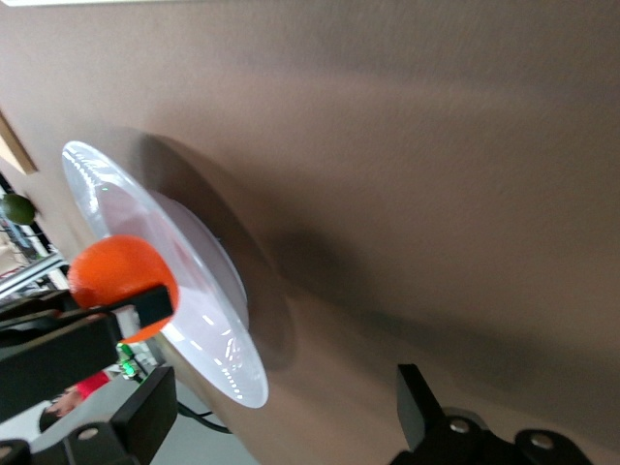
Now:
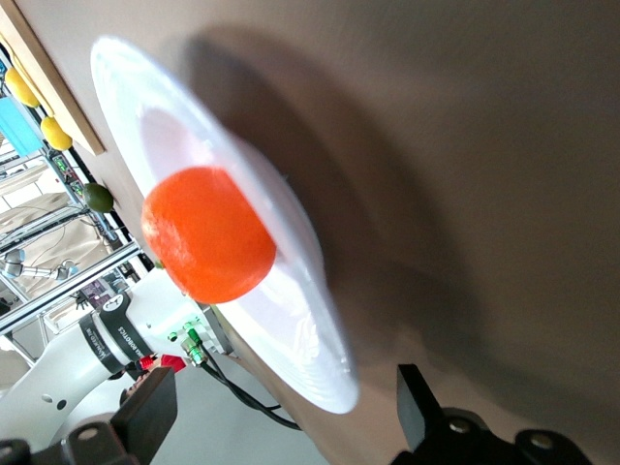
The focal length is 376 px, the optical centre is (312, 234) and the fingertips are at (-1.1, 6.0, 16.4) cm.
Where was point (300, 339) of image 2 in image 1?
[230, 353]
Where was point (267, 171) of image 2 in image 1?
[201, 232]
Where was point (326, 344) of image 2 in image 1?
[246, 358]
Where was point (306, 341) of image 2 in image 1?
[234, 355]
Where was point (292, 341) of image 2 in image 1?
[223, 355]
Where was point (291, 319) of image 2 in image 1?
[222, 337]
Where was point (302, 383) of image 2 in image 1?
[230, 387]
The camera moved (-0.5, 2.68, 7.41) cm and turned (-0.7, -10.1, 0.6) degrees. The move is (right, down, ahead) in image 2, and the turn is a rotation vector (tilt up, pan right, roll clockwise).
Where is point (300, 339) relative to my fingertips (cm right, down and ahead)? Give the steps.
In image 1: (230, 353)
Lens distortion: small
With the camera's turn undone = (230, 353) rotated by (0.7, 10.1, -0.6) degrees = (299, 346)
Disparity in y = 346 - 339 = 7 px, too small to triangulate
Depth ≈ 21.1 cm
Right of the camera = (x - centre x) * depth / focal length = (300 - 312) * 21.1 / 376 = -0.7 cm
Down from the camera = (y - centre y) * depth / focal length = (339 - 234) * 21.1 / 376 = 5.9 cm
From the fingertips = (right, down, depth) - fingertips = (-0.7, 5.9, 21.1) - (-1.1, 6.0, 16.4) = (0.4, -0.1, 4.7) cm
Between the fingers? no
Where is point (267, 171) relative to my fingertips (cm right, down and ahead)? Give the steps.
In image 1: (201, 232)
Lens distortion: small
With the camera's turn undone = (201, 232) rotated by (0.7, 10.1, -0.6) degrees = (270, 228)
Disparity in y = 228 - 171 = 57 px
Pixels from centre = 228 - 234 = -6 px
Depth = (focal length * move down - pixels from centre * move ahead) / disparity = (376 * 2.68 - (-6) * 7.41) / 57 = (1007.68 - (-44.46)) / 57 = 1052.14 / 57 = 18.5 cm
Right of the camera = (x - centre x) * depth / focal length = (267 - 312) * 18.5 / 376 = -2.2 cm
Down from the camera = (y - centre y) * depth / focal length = (171 - 234) * 18.5 / 376 = -3.1 cm
From the fingertips = (right, down, depth) - fingertips = (-2.2, -3.1, 18.5) - (-1.1, 6.0, 16.4) = (-1.1, -9.1, 2.1) cm
Between the fingers? no
